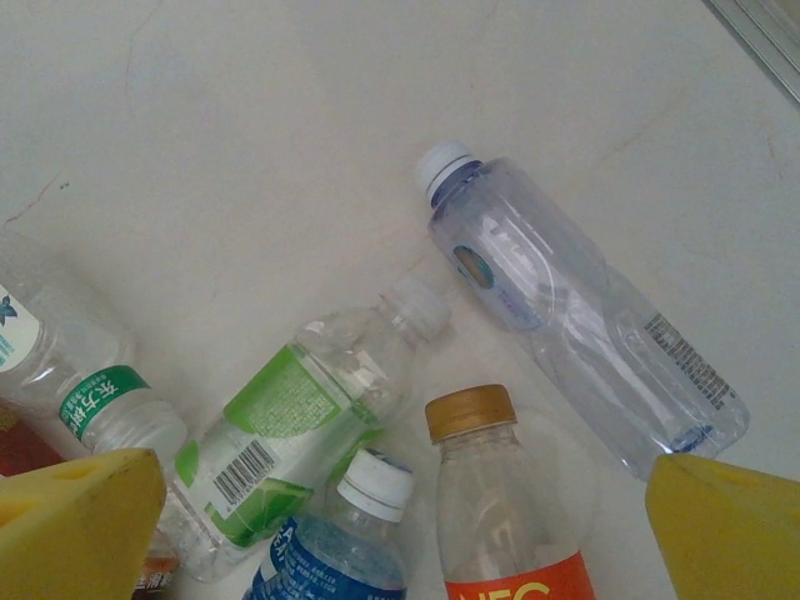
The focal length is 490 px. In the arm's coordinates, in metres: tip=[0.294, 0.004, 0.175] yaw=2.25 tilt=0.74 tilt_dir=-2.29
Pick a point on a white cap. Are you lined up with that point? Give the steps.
White cap: pixel (376, 484)
Spot straight below the gripper: (447, 449)
Error right in the image ≈ -0.029 m
Error up in the image ≈ -0.014 m
Image right, in the arm's axes = (cos(yaw), sin(yaw)) = (cos(2.25), sin(2.25)) = (-0.628, 0.778)
Image up, in the arm's axes = (-sin(yaw), cos(yaw)) = (-0.778, -0.628)
Move = error right × image right + error up × image up = -0.029 × (-0.628, 0.778) + (-0.014) × (-0.778, -0.628) = (0.029, -0.014) m
New position = tip + move = (0.294, 0.004) + (0.029, -0.014) = (0.323, -0.010) m
Length of the move = √(0.029² + (-0.014)²) = 0.032 m
Lined up (within 0.02 m)? 0.032 ≥ 0.02, so no
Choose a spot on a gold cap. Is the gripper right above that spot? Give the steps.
Gold cap: pixel (479, 406)
Spot straight below the gripper: (447, 449)
Error right in the image ≈ 0.014 m
Error up in the image ≈ 0.018 m
Image right, in the arm's axes = (cos(yaw), sin(yaw)) = (cos(2.25), sin(2.25)) = (-0.628, 0.778)
Image up, in the arm's axes = (-sin(yaw), cos(yaw)) = (-0.778, -0.628)
Move = error right × image right + error up × image up = 0.014 × (-0.628, 0.778) + 0.018 × (-0.778, -0.628) = (-0.023, 0.000) m
New position = tip + move = (0.294, 0.004) + (-0.023, 0.000) = (0.271, 0.004) m
Length of the move = √((-0.023)² + 0.000²) = 0.023 m
Lined up (within 0.02 m)? 0.023 ≥ 0.02, so no
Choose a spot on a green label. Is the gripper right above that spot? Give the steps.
Green label: pixel (101, 388)
Spot straight below the gripper: (447, 449)
Error right in the image ≈ -0.167 m
Error up in the image ≈ 0.027 m
Image right, in the arm's axes = (cos(yaw), sin(yaw)) = (cos(2.25), sin(2.25)) = (-0.628, 0.778)
Image up, in the arm's axes = (-sin(yaw), cos(yaw)) = (-0.778, -0.628)
Move = error right × image right + error up × image up = -0.167 × (-0.628, 0.778) + 0.027 × (-0.778, -0.628) = (0.084, -0.147) m
New position = tip + move = (0.294, 0.004) + (0.084, -0.147) = (0.378, -0.143) m
Length of the move = √(0.084² + (-0.147)²) = 0.169 m
Lined up (within 0.02 m)? 0.169 ≥ 0.02, so no
